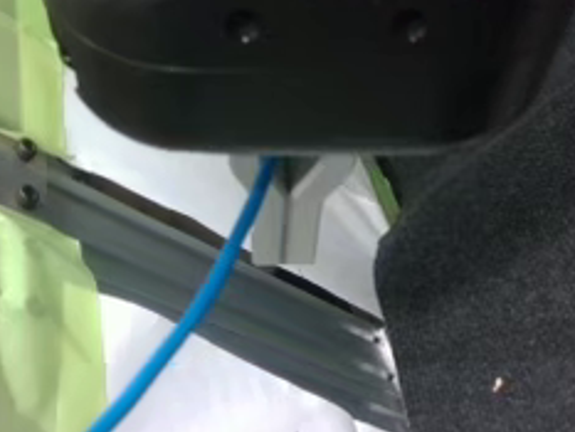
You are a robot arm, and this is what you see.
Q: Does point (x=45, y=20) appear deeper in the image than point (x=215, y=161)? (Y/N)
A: N
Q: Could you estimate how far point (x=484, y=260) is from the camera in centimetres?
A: approximately 54.6 cm
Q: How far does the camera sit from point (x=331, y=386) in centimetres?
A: approximately 44.6 cm
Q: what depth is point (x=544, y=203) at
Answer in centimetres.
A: approximately 53.5 cm
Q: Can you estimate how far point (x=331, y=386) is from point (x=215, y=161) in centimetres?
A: approximately 16.0 cm
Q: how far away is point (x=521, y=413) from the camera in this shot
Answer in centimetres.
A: approximately 47.2 cm
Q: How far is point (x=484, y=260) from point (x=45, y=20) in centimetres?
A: approximately 33.7 cm
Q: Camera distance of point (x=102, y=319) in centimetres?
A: approximately 30.0 cm
